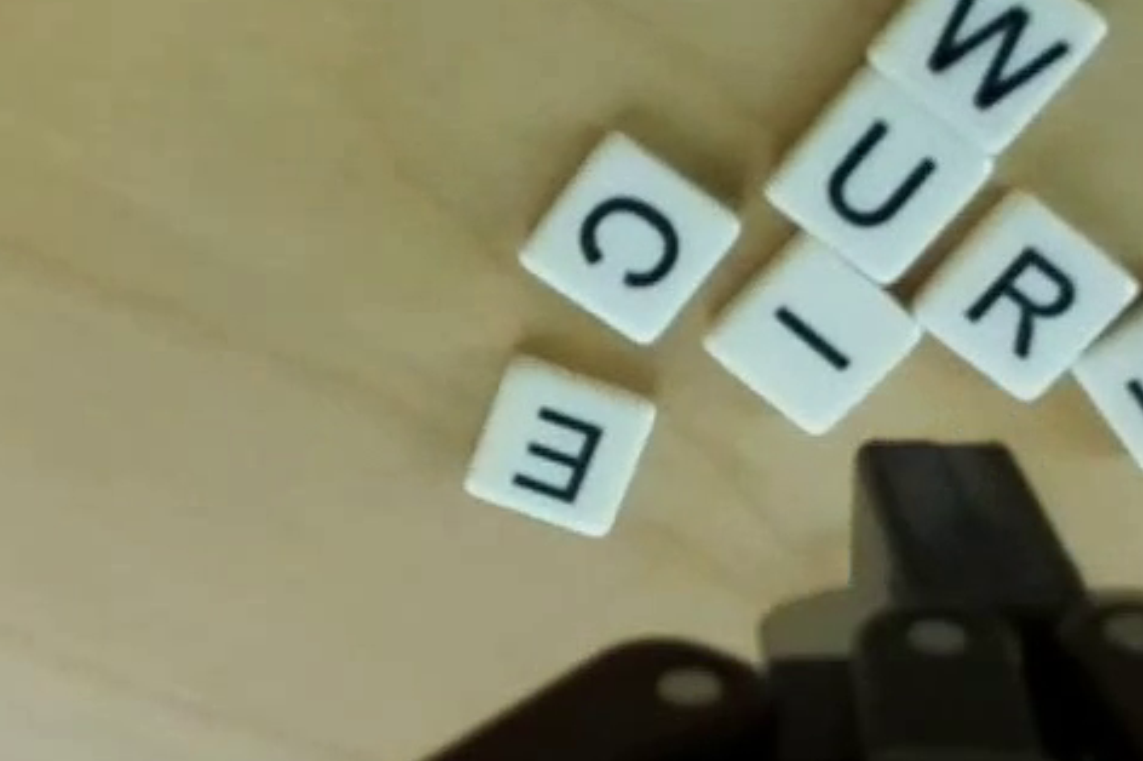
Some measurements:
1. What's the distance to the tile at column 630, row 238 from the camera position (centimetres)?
~19.9 centimetres
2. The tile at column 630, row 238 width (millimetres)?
~19 millimetres
